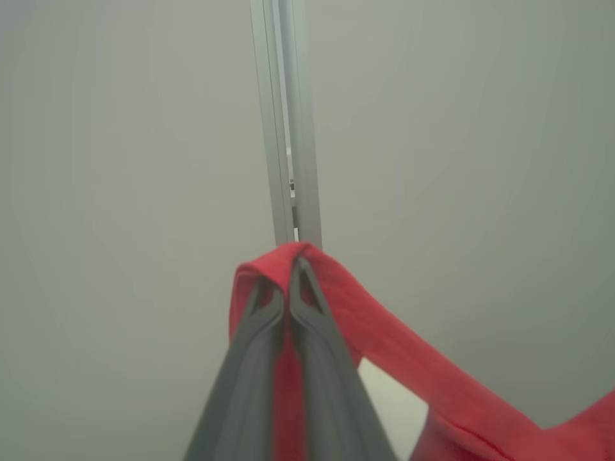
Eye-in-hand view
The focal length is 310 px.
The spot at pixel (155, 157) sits 407 millimeters from the camera.
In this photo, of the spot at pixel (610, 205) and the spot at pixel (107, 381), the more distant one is the spot at pixel (610, 205).
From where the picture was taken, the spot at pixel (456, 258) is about 604 millimeters away.
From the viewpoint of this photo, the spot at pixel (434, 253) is 587 millimeters away.
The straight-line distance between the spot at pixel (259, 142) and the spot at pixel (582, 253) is 672 millimeters.
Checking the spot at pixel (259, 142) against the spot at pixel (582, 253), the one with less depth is the spot at pixel (259, 142).
